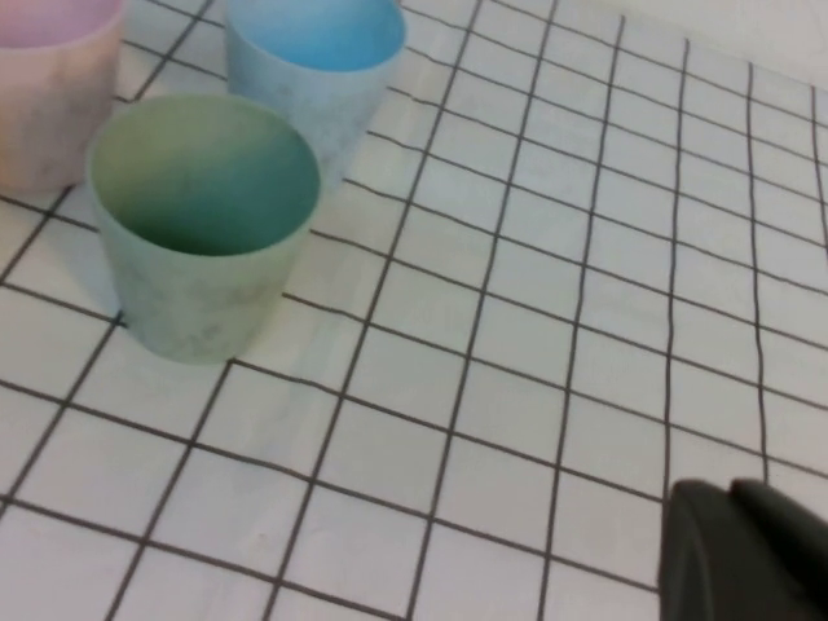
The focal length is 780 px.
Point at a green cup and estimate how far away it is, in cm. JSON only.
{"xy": [201, 227], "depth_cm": 32.4}
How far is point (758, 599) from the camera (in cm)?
8.5
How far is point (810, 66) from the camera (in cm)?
55.7
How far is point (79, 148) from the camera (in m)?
0.331
